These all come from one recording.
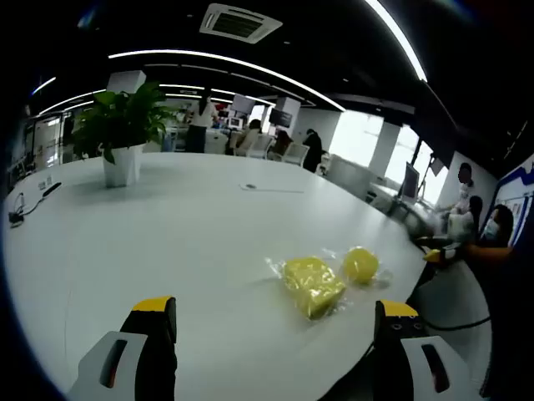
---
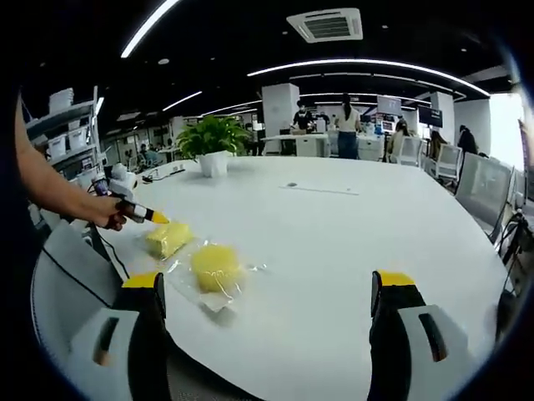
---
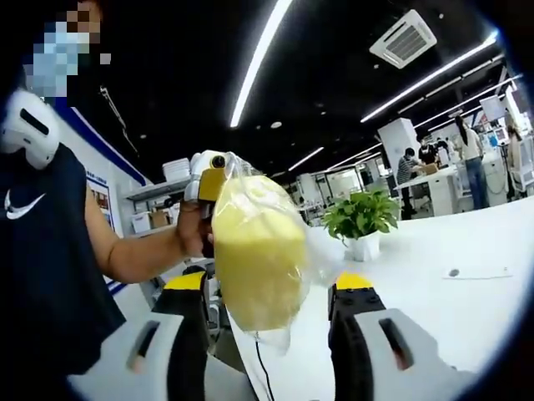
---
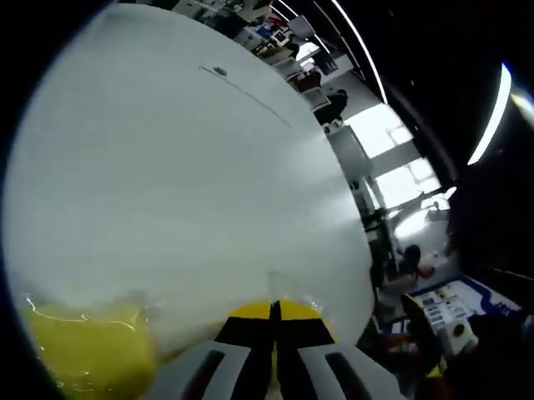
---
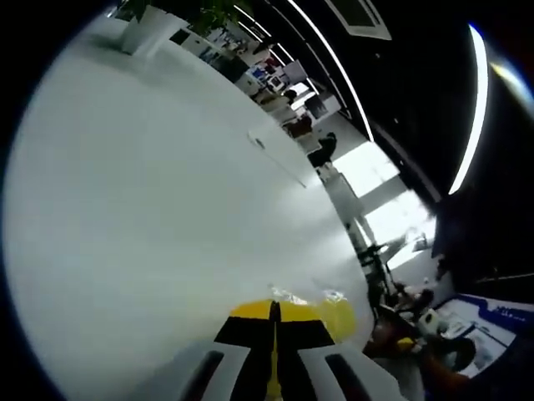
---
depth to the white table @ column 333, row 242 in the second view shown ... 0.33 m.
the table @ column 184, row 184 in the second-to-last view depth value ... 0.14 m.
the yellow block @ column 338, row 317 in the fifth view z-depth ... 0.22 m.
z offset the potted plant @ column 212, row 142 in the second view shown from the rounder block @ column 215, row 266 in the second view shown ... 0.56 m.
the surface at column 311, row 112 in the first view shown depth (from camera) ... 5.84 m.
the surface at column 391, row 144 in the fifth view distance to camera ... 3.63 m.
